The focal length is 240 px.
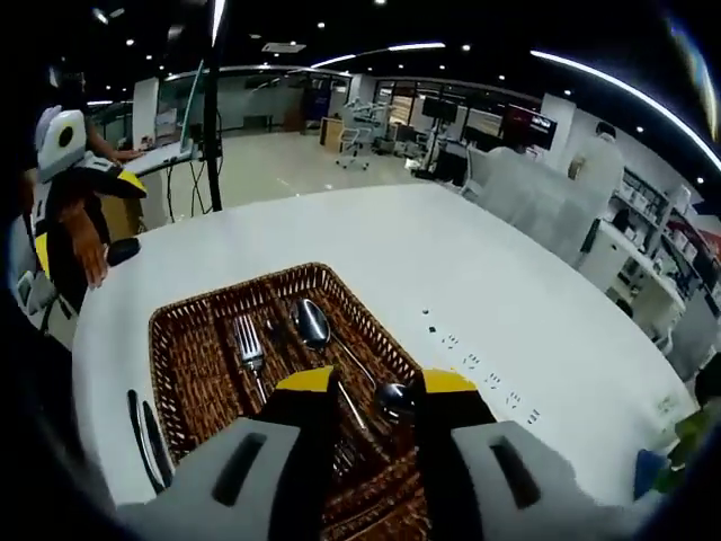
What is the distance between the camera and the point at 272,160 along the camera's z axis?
3510mm

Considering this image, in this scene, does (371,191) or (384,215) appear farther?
(371,191)

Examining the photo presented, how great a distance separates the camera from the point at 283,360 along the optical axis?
9.49 inches

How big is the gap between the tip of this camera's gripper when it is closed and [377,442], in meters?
0.134

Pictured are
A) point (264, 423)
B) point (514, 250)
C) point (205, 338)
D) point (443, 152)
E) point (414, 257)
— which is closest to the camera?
point (264, 423)

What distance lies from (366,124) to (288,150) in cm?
163.8

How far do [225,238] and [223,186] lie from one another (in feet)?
9.093

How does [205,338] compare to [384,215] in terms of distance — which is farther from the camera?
[384,215]

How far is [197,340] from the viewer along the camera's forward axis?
0.742 ft

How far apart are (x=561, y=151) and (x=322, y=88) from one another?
590.5 cm

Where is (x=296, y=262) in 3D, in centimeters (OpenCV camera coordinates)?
(-13.0, -0.1, 39.0)

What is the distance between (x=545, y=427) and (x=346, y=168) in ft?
12.607

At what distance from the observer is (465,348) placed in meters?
0.298

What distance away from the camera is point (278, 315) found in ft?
0.920

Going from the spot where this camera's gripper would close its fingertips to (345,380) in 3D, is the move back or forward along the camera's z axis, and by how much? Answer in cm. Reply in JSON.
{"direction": "forward", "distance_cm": 10.9}

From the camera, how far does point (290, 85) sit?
4.687 m

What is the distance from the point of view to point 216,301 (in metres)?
0.246

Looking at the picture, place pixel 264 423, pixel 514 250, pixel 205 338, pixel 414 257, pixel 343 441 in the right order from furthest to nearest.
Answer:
pixel 514 250 > pixel 414 257 > pixel 205 338 > pixel 343 441 > pixel 264 423

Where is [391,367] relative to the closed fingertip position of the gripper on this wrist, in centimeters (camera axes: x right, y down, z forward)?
(0.9, 6.6, 12.7)

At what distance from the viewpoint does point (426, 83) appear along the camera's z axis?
14.740 feet

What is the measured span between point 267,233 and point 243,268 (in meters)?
0.115

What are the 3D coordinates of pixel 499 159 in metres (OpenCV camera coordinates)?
(0.516, -0.423, 0.812)

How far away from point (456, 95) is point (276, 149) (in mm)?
4097

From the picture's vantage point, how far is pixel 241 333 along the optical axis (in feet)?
0.824

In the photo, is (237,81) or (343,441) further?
(237,81)

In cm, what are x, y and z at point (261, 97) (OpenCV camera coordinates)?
(-285.9, -423.3, 451.8)

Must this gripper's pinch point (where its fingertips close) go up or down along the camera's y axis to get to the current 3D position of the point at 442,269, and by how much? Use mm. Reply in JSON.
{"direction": "up", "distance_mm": 42}
